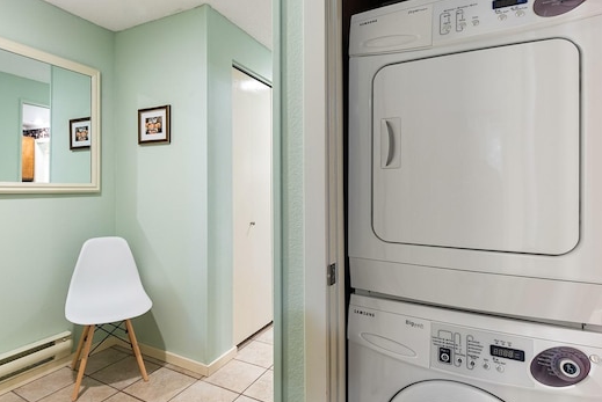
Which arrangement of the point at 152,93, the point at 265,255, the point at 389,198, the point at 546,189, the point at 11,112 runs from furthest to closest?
the point at 265,255 > the point at 152,93 > the point at 11,112 > the point at 389,198 > the point at 546,189

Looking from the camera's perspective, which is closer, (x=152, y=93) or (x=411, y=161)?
(x=411, y=161)

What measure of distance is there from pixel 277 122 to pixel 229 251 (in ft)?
5.35

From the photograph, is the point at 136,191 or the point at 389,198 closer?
the point at 389,198

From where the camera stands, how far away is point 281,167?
993mm

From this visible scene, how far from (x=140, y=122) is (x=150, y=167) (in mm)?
350

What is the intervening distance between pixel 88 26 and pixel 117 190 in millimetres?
1237

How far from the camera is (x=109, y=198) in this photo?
252 centimetres

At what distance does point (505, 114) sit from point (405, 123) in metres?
0.25

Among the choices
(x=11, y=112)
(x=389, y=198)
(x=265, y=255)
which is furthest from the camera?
(x=265, y=255)

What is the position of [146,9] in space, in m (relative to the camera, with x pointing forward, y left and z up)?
(2.20, 1.07, 1.32)

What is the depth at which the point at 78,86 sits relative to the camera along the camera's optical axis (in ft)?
7.39

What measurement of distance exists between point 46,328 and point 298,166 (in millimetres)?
2258

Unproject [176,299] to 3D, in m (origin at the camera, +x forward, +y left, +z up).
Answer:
(2.33, 0.88, -0.69)

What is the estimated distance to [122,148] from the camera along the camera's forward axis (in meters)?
2.50

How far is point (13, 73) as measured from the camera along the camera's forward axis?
1914mm

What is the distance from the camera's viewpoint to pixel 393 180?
3.51 feet

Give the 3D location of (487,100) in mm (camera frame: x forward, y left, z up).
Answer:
(959, -509, 279)

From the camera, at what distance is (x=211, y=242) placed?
224 cm

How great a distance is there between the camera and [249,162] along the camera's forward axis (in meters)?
2.70

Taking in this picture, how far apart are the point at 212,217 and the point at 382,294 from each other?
142 centimetres

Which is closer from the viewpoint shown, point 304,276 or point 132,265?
point 304,276

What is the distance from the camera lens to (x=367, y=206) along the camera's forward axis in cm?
110
